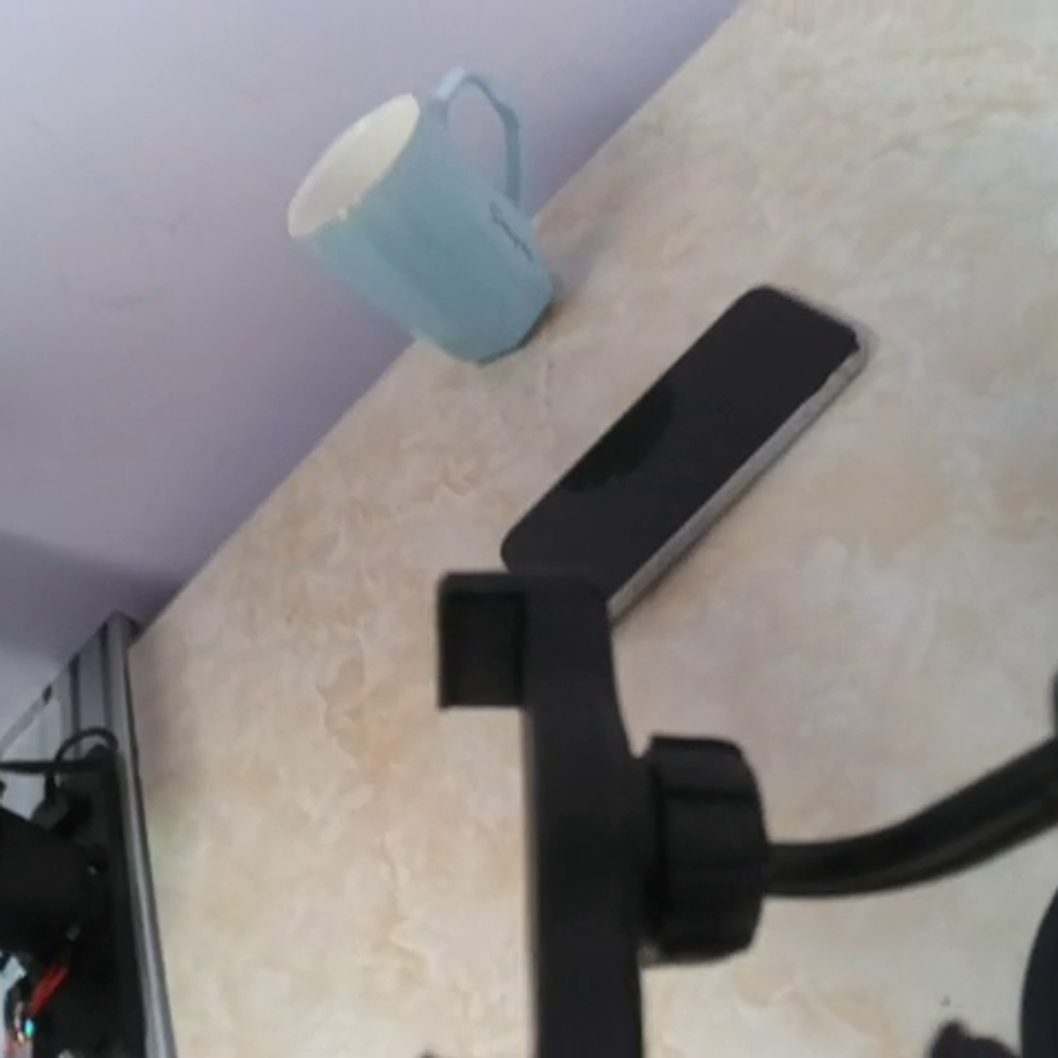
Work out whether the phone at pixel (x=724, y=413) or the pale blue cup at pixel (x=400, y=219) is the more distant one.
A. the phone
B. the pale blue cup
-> B
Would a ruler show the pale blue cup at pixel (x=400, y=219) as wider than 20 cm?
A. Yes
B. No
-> B
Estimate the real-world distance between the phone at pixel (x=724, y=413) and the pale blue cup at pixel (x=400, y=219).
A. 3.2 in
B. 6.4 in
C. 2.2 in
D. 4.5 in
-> B
